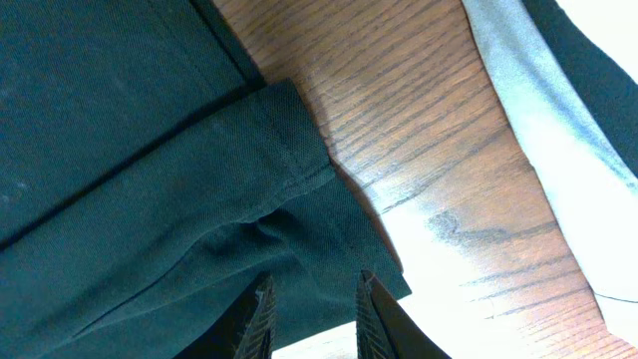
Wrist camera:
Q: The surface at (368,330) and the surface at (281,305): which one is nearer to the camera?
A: The surface at (368,330) is nearer.
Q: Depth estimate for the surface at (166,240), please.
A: It's 6.7 inches away.
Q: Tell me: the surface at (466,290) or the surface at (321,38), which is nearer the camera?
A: The surface at (321,38).
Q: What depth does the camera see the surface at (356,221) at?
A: Maybe 6.6 inches.
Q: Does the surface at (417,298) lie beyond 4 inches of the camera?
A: Yes
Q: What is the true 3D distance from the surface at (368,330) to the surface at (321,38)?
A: approx 4.5 inches
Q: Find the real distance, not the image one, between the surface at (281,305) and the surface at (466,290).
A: I'd say 4.2 inches.
